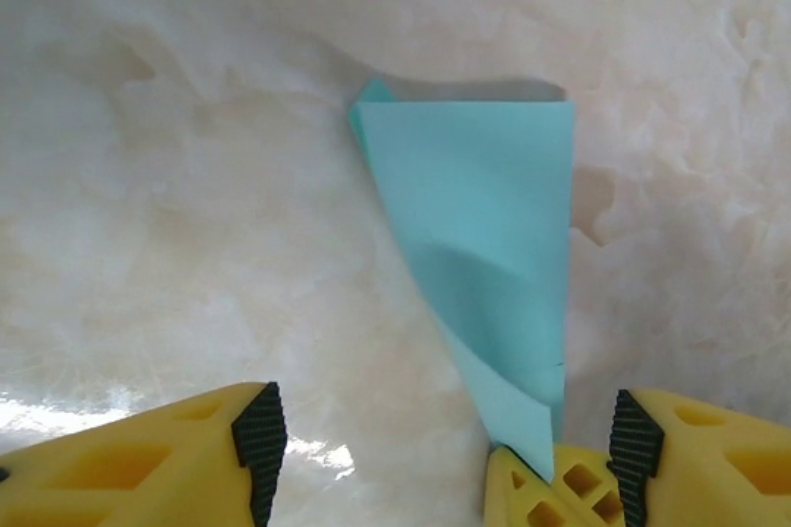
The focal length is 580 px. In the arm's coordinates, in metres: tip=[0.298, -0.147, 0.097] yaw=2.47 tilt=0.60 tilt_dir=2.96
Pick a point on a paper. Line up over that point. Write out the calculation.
Paper: at (472, 176)
Spot straight below the gripper: (293, 275)
Error right in the image ≈ 0.059 m
Error up in the image ≈ 0.025 m
Image right, in the arm's axes = (cos(yaw), sin(yaw)) = (cos(2.47), sin(2.47)) = (-0.783, 0.622)
Image up, in the arm's axes = (-sin(yaw), cos(yaw)) = (-0.622, -0.783)
Move = error right × image right + error up × image up = 0.059 × (-0.783, 0.622) + 0.025 × (-0.622, -0.783) = (-0.062, 0.017) m
Goal = tip + move = (0.298, -0.147) + (-0.062, 0.017) = (0.236, -0.130) m
Distance to move = √((-0.062)² + 0.017²) = 0.064 m
Lined up before moving (within 0.02 m)? 0.064 ≥ 0.02, so no
